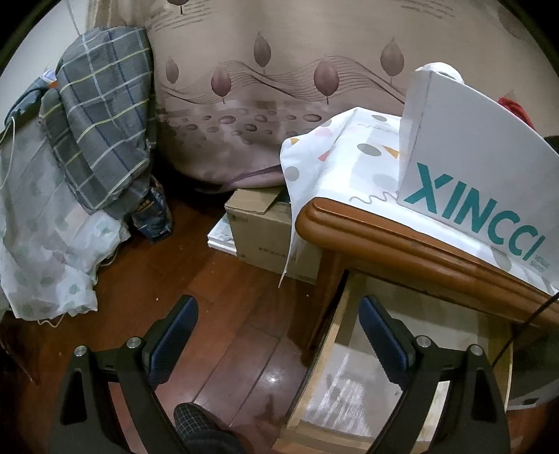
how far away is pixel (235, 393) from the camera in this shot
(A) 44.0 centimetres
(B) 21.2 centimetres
(A) 44.0 centimetres

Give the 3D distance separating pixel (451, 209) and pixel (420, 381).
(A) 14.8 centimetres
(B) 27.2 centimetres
(A) 14.8 centimetres

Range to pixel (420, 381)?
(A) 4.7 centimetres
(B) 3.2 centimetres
(A) 4.7 centimetres

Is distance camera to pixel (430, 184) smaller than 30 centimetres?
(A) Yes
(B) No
(A) Yes

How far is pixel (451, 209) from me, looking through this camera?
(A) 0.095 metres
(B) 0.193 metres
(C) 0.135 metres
(C) 0.135 metres

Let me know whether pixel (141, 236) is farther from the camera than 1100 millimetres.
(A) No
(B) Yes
(A) No

